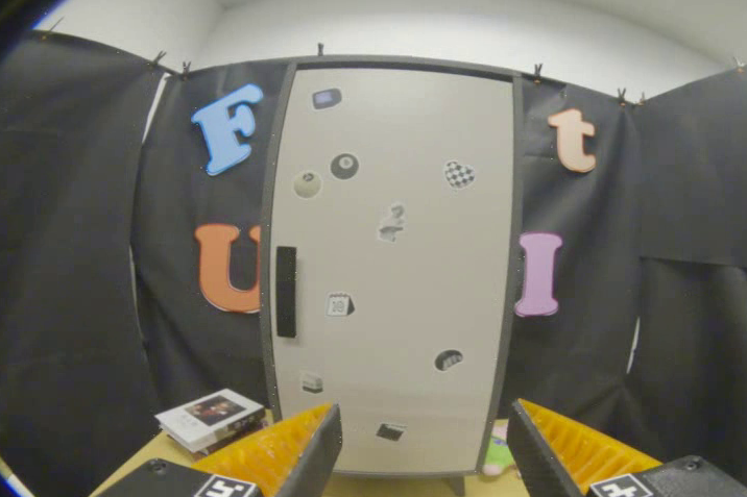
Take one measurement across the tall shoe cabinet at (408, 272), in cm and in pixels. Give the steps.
Physical size ~ 36.1 cm
Endpoints: (256, 258), (510, 282)
Apparent size = sqrt((510 - 256)**2 + (282 - 258)**2) = 255 px
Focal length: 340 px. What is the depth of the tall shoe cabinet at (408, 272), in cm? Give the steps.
Depth = focal length * physical size / apparent size = 340 * 36.1 / 255 = 48.1 cm
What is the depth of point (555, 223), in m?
1.06
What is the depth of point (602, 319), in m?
1.08
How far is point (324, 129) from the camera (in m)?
0.43
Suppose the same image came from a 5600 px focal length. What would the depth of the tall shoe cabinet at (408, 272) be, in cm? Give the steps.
Depth = focal length * physical size / apparent size = 5600 * 36.1 / 255 = 792.8 cm
